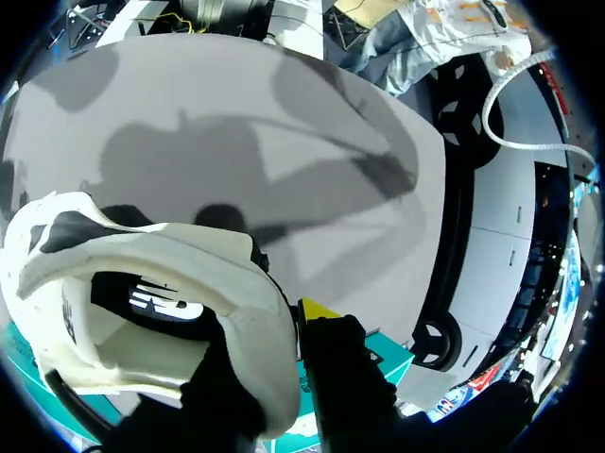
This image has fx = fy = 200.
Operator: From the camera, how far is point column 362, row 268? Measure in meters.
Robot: ~0.398 m
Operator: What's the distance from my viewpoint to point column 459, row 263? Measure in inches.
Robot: ~62.8 in
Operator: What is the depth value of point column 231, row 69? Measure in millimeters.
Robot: ~228 mm
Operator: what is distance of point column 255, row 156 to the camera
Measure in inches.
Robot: ~10.7 in
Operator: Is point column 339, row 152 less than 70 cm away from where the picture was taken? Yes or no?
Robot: yes
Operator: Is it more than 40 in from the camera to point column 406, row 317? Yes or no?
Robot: no
